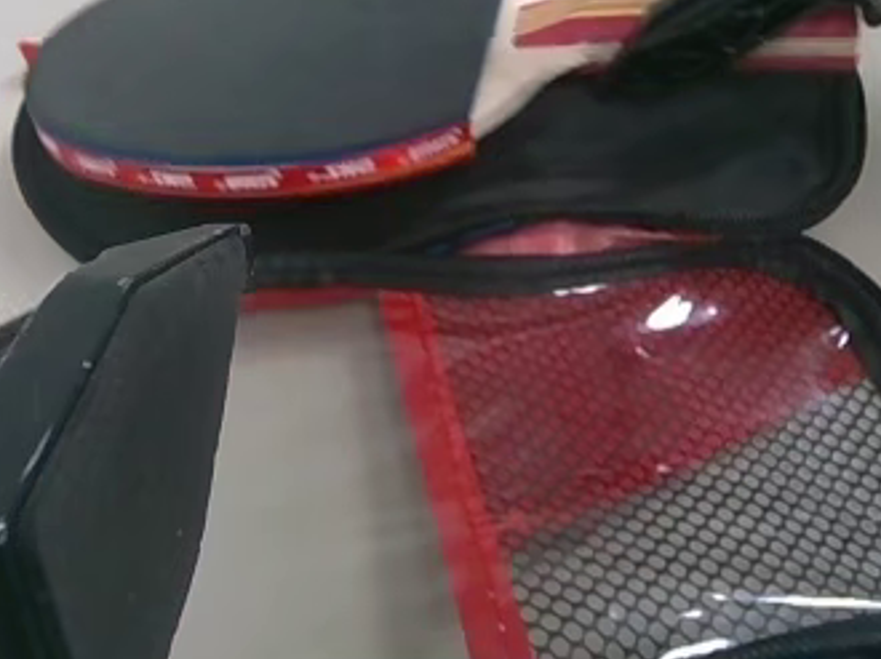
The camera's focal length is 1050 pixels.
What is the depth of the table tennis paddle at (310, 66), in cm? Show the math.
Real span ≈ 18.6 cm
Endpoints: (29, 82), (615, 50)
Apparent span = √((615 - 29)² + (82 - 50)²) = 587 px
Distance from the camera = focal length · real span / apparent span = 1050 · 18.6 / 587 = 33.3 cm
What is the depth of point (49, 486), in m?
0.061
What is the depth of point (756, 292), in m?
0.263
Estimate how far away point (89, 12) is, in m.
0.370
